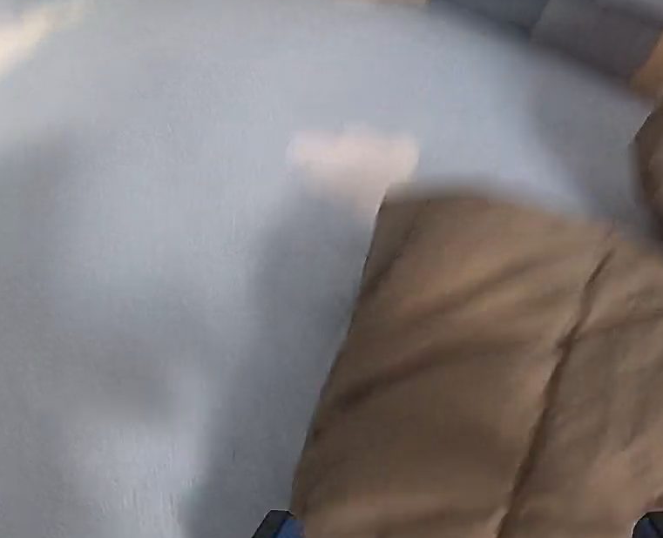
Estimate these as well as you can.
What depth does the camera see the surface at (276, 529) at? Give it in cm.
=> 9.9
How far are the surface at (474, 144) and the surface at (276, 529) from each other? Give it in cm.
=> 30.8
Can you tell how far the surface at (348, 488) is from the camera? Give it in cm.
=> 13.4
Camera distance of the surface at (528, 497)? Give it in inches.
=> 4.8
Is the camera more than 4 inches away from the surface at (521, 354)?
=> yes
